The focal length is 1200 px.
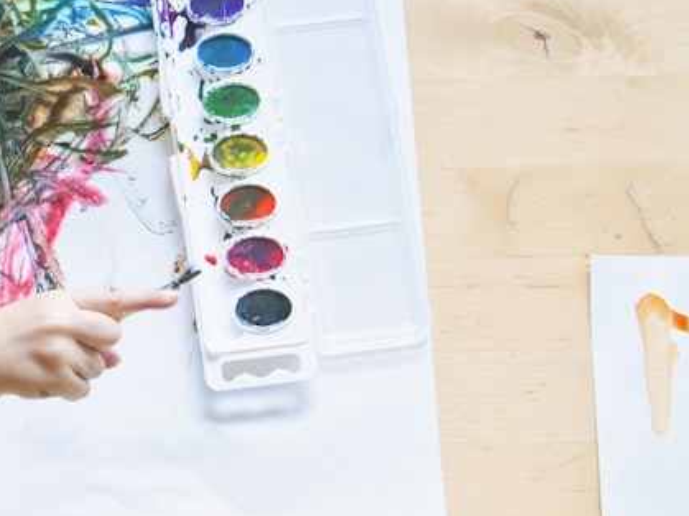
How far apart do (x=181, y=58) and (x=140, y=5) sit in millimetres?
40

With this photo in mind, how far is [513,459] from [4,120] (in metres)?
0.34

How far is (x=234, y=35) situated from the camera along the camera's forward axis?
679 mm

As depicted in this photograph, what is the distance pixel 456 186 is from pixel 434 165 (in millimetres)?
17

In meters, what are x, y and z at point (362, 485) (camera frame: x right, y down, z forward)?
(0.01, 0.12, 0.66)

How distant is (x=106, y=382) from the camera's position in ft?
2.12

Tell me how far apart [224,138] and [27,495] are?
22 centimetres

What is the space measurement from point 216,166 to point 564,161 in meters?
0.20

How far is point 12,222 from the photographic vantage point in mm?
651

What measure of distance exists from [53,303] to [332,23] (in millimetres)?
232

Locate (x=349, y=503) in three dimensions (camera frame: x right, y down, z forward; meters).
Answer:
(0.00, 0.13, 0.66)

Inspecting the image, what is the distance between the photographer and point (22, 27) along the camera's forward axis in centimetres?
67

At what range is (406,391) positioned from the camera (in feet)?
2.20

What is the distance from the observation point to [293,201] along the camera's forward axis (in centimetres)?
68

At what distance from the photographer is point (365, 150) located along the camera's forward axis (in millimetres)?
688

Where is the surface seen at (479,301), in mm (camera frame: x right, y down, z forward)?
(73, 24, 685)

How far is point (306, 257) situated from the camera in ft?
2.22

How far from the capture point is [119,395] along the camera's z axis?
2.12 ft
